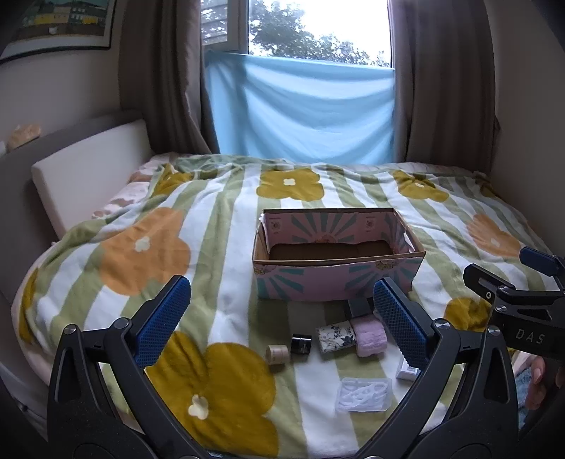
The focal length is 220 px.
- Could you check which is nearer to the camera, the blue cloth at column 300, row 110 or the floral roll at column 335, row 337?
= floral roll
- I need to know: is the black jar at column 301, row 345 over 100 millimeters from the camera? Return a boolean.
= True
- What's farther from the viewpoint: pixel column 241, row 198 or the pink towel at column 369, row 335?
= pixel column 241, row 198
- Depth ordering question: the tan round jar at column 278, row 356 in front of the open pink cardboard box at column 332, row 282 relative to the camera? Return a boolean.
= True
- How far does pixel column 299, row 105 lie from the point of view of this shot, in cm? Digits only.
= 110.2
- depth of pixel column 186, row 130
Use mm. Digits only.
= 1003
